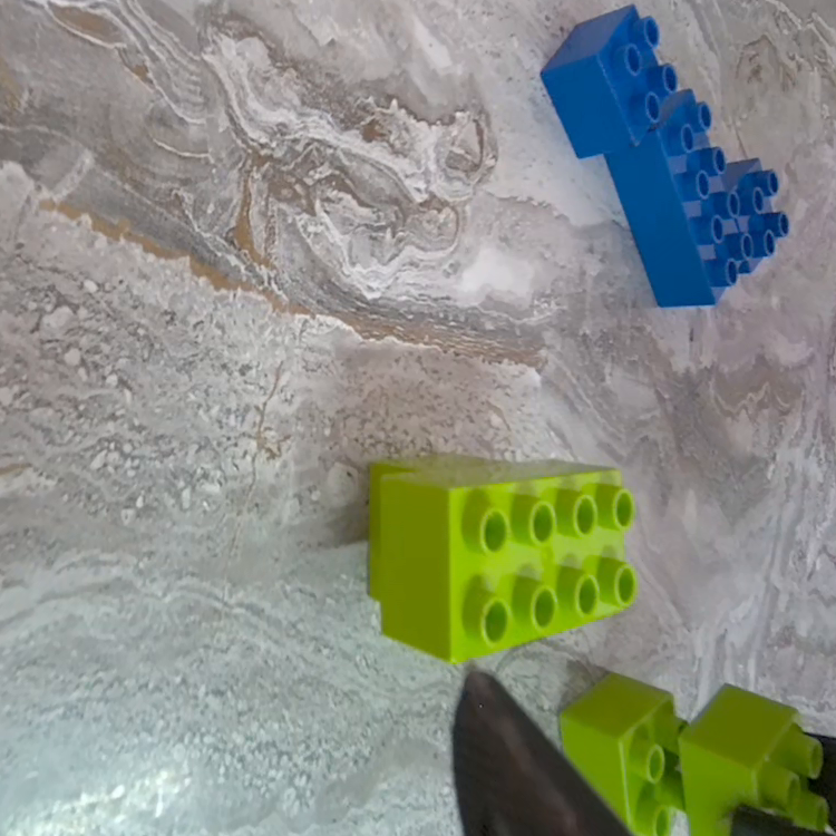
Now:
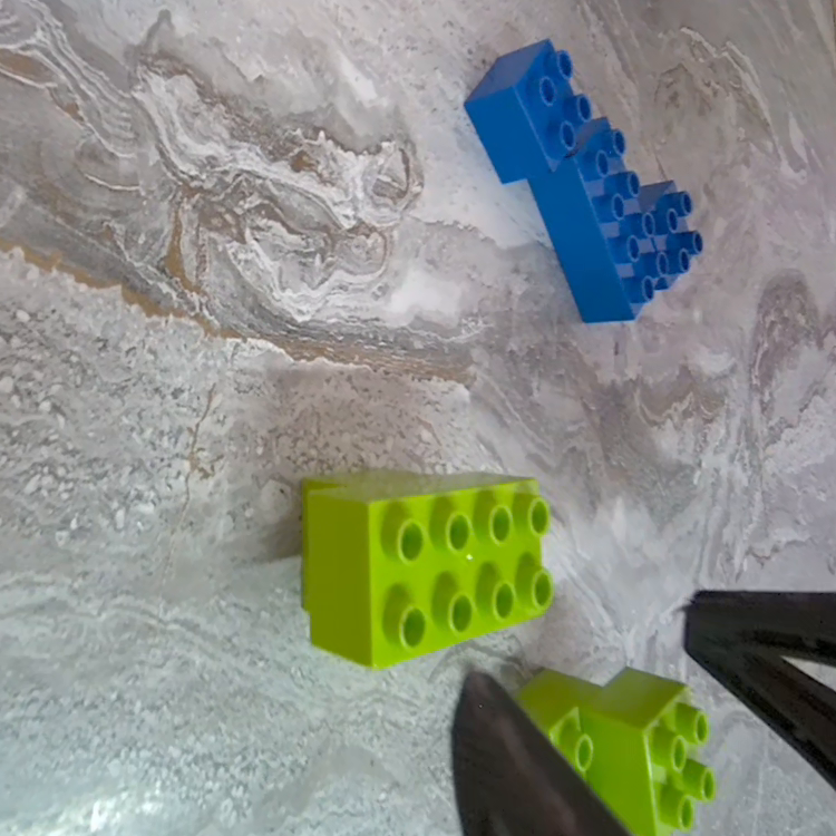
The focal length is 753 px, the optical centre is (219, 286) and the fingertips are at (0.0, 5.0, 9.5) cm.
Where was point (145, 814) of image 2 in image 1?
[208, 800]
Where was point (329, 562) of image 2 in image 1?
[402, 549]
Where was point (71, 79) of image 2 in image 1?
[141, 40]
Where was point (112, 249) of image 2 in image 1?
[180, 218]
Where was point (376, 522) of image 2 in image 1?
[458, 509]
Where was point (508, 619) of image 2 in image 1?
[590, 615]
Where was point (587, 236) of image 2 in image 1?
[668, 216]
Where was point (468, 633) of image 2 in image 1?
[549, 628]
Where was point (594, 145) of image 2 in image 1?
[679, 118]
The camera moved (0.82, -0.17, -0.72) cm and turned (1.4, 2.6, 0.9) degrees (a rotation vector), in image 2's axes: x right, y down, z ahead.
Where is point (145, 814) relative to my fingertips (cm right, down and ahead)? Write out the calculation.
Match in image 1: (208, 800)
Lens distortion: small
Without the rotation = (208, 800) rotated by (-1.4, -2.6, -0.9) degrees = (182, 829)
Parallax in x = 182 - 145 = 37 px
Pixels from centre = 182 - 219 = -37 px
Depth = (focal length × move right - pixels from centre × move ahead) / parallax = (753 × 0.82 - (-37) × (-0.72)) / 37 = (617.46 - 26.64) / 37 = 590.82 / 37 = 16.0 cm
Right of the camera ≈ -1.6 cm
Down from the camera ≈ 10.6 cm
From the fingertips = (right, down, depth) - fingertips = (-1.6, 10.6, 16.0) - (0.0, 5.0, 9.5) = (-1.6, 5.6, 6.5) cm
Is that point where the fingertips would close? no
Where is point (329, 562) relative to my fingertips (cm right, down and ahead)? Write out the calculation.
Match in image 1: (402, 549)
Lens distortion: small
Without the rotation = (402, 549) rotated by (-1.4, -2.6, -0.9) degrees = (372, 564)
Parallax in x = 372 - 329 = 43 px
Pixels from centre = 372 - 219 = 153 px
Depth = (focal length × move right - pixels from centre × move ahead) / parallax = (753 × 0.82 - 153 × (-0.72)) / 43 = (617.46 - (-110.16)) / 43 = 727.62 / 43 = 16.9 cm
Right of the camera ≈ 2.5 cm
Down from the camera ≈ 5.8 cm
From the fingertips = (right, down, depth) - fingertips = (2.5, 5.8, 16.9) - (0.0, 5.0, 9.5) = (2.5, 0.8, 7.4) cm
Is that point where the fingertips would close? no
